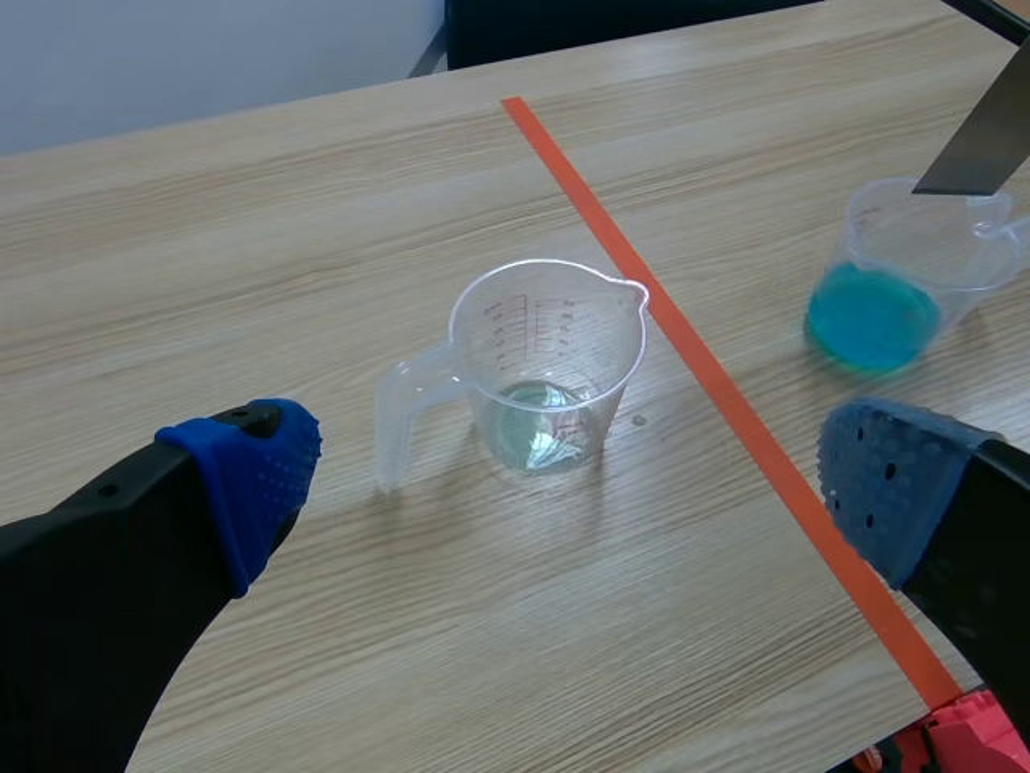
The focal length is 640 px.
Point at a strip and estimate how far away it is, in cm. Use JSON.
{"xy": [906, 644], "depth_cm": 30.5}
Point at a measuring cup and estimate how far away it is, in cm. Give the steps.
Pixel: (541, 350)
Edges: (500, 268), (523, 471)
Span in the image = sqrt((523 - 500)^2 + (471 - 268)^2) = 204 px
Physical span: about 11.1 cm
Distance from the camera = focal length * physical span / span in the image = 640 * 11.1 / 204 = 34.8 cm
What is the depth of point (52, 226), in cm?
44.9
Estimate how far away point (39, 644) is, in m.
0.063
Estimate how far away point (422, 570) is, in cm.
32.1
